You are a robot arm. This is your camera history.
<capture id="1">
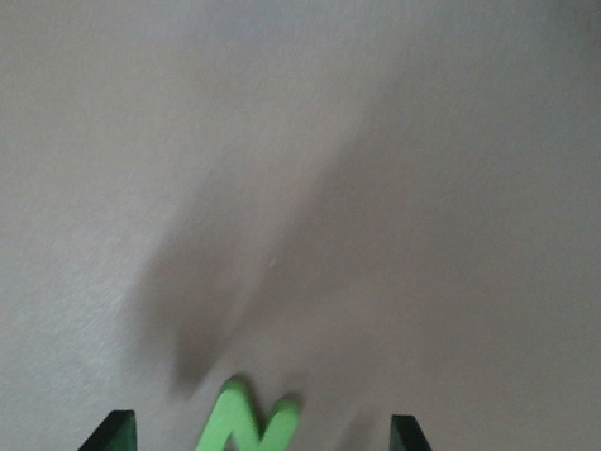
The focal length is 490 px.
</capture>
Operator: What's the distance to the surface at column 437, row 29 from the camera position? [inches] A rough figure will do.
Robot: Roughly 6 inches from the viewpoint.
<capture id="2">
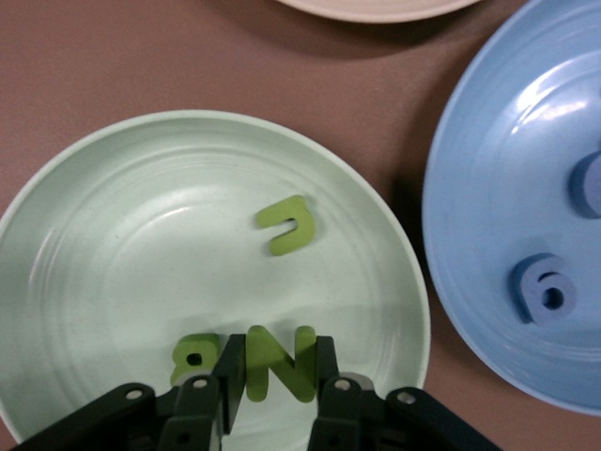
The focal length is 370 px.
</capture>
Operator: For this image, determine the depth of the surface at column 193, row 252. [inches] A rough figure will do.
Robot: Roughly 7 inches.
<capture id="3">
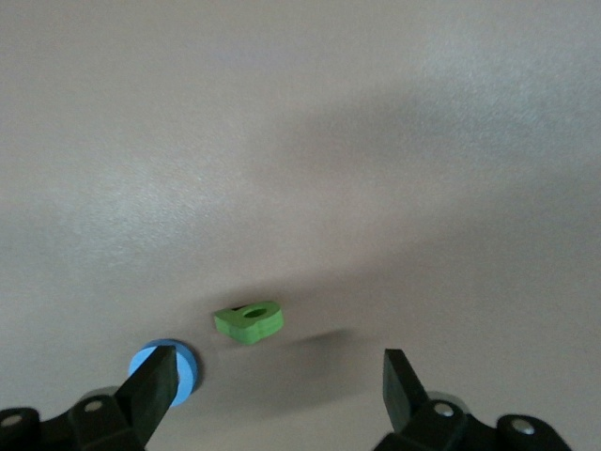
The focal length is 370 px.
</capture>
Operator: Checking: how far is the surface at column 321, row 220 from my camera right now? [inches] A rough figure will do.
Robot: 7 inches from the camera.
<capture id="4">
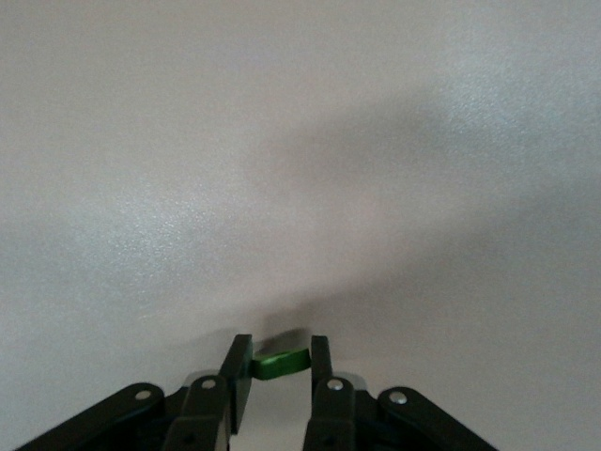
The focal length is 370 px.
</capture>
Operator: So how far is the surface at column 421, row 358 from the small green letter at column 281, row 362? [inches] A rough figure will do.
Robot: About 3 inches, straight-line.
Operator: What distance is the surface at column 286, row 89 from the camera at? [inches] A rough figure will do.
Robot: Estimated at 6 inches.
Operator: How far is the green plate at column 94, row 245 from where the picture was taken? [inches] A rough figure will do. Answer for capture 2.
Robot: Roughly 7 inches.
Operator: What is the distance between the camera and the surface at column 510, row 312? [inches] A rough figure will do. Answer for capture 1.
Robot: 7 inches from the camera.
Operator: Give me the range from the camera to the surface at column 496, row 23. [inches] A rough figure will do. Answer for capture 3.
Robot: It's roughly 6 inches from the lens.
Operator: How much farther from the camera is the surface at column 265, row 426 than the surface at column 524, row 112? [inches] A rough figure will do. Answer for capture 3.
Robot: It's 1 inch deeper.
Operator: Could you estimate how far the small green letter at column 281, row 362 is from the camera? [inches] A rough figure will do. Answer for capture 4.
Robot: It's roughly 6 inches from the lens.
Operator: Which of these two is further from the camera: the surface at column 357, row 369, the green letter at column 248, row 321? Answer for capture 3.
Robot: The surface at column 357, row 369 sits farther back.
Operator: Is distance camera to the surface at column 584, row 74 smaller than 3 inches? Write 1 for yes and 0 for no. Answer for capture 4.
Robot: 0
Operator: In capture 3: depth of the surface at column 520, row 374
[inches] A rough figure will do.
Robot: I'd say 7 inches.
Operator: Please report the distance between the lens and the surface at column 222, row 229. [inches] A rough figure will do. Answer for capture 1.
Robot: Depth: 7 inches.
